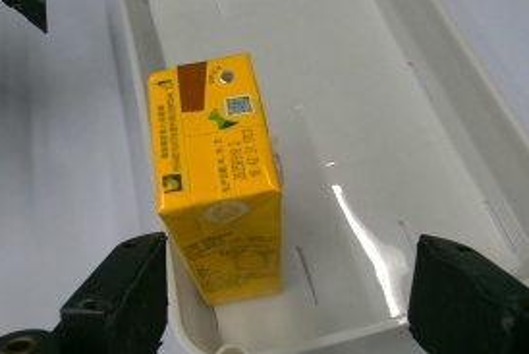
Suppose the planner flips the frame vertically. Which side, left or right, holds the white tray @ (x=412, y=159)? Format: JSON -> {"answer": "right"}
Where would you grab the white tray @ (x=412, y=159), its left or right side, to pull it in toward the middle of the image? Format: JSON -> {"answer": "left"}
